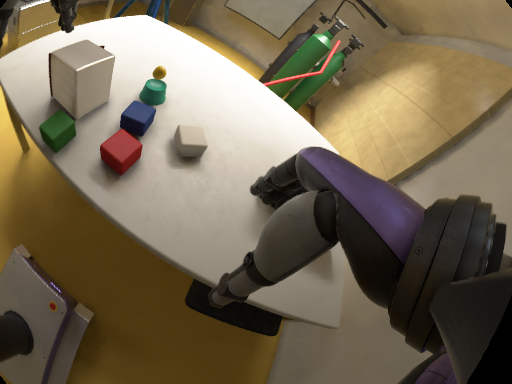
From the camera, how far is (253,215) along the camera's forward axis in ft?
2.020

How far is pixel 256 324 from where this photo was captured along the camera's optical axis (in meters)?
0.629

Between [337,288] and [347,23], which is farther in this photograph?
[347,23]

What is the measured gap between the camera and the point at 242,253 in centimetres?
52.4

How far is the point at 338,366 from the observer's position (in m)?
0.665

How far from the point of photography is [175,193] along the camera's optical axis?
490 mm

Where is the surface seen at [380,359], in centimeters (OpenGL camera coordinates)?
(61.4, -82.6, -52.4)

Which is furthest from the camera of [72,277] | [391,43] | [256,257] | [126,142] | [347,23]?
[347,23]

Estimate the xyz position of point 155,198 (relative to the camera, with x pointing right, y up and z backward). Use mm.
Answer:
(-262, -17, -448)

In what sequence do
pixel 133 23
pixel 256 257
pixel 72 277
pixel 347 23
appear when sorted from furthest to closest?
pixel 347 23
pixel 133 23
pixel 72 277
pixel 256 257

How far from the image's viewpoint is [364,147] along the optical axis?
5.318ft

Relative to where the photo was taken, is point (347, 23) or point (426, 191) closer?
point (426, 191)

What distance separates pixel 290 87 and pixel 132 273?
274.0cm

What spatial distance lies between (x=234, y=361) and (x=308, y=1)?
5.093 meters

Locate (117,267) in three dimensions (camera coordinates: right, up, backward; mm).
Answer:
(-788, -430, -819)

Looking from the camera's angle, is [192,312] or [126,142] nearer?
[126,142]

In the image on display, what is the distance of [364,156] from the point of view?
1551 millimetres

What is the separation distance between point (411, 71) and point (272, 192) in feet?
8.478

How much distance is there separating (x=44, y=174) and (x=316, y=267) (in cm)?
168.4

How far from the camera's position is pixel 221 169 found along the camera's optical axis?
62.9 centimetres

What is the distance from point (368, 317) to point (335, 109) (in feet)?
10.089

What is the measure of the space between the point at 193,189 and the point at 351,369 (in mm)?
1173

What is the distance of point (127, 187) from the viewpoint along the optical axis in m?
0.411
